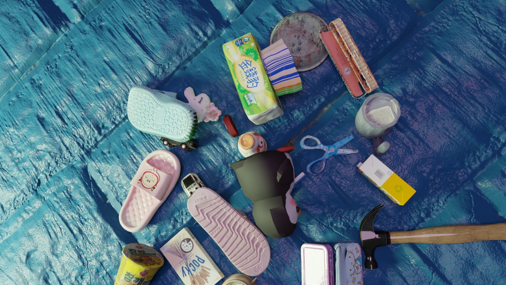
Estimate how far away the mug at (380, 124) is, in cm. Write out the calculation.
Opposite edges: (378, 92), (378, 156)
Physical span ~ 13.8 cm
Apparent span = 156 - 92 = 64 px
Focal length ~ 360 px
Distance = focal length * physical span / apparent span = 360 * 13.8 / 64 = 77.6 cm
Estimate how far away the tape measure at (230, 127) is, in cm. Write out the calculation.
Opposite edges: (225, 115), (235, 137)
Physical span ~ 5.8 cm
Apparent span = sqrt((235 - 225)**2 + (137 - 115)**2) = 24 px
Distance = focal length * physical span / apparent span = 360 * 5.8 / 24 = 87.0 cm
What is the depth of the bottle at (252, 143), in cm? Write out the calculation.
Opposite edges: (237, 148), (264, 139)
Physical span ~ 6.5 cm
Apparent span = sqrt((264 - 237)**2 + (148 - 139)**2) = 28 px
Distance = focal length * physical span / apparent span = 360 * 6.5 / 28 = 83.6 cm
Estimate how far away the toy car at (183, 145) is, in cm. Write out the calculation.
Opposite edges: (162, 142), (198, 145)
Physical span ~ 8.9 cm
Apparent span = sqrt((198 - 162)**2 + (145 - 142)**2) = 36 px
Distance = focal length * physical span / apparent span = 360 * 8.9 / 36 = 89.0 cm
